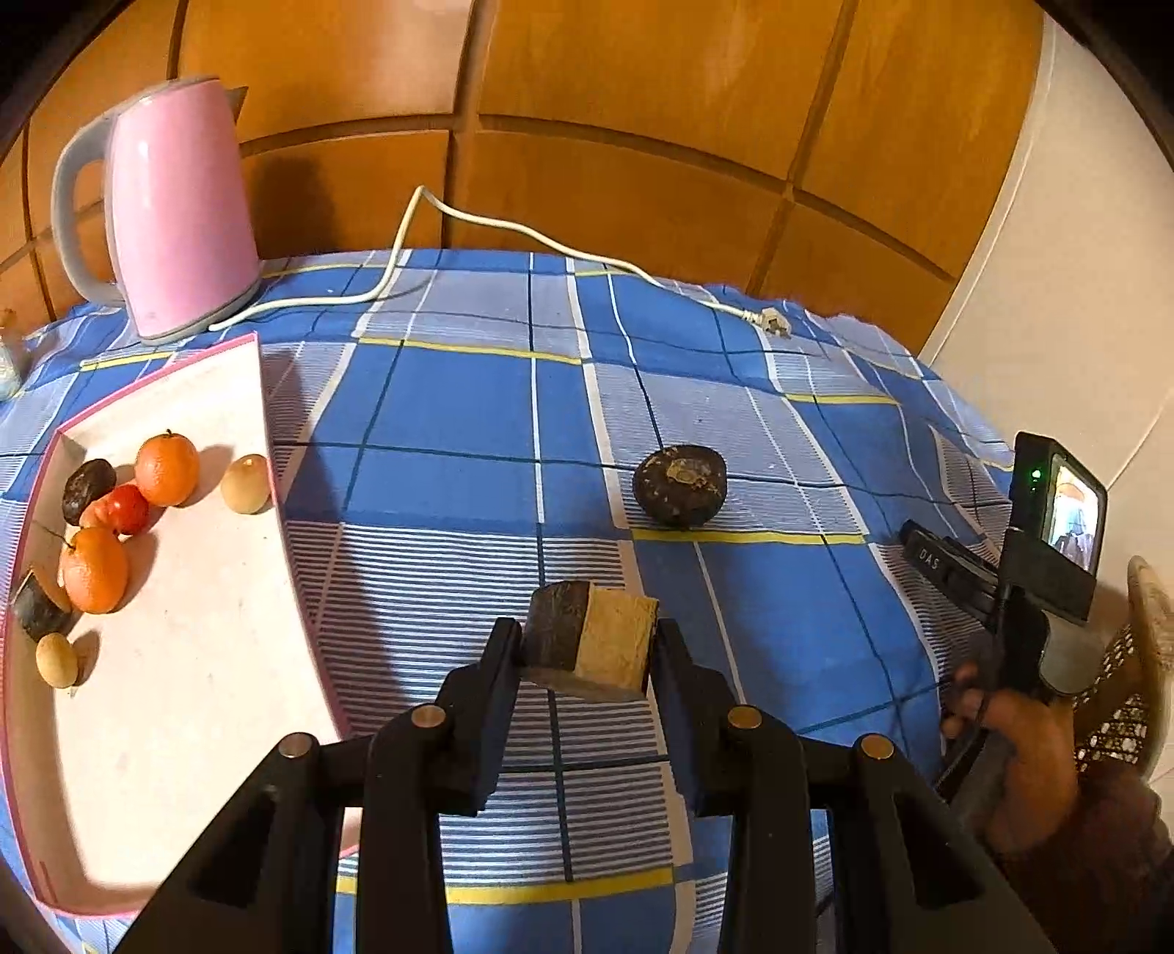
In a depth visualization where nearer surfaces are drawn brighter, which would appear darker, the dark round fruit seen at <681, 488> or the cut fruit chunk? the dark round fruit
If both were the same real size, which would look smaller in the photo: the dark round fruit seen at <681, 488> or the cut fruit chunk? the dark round fruit
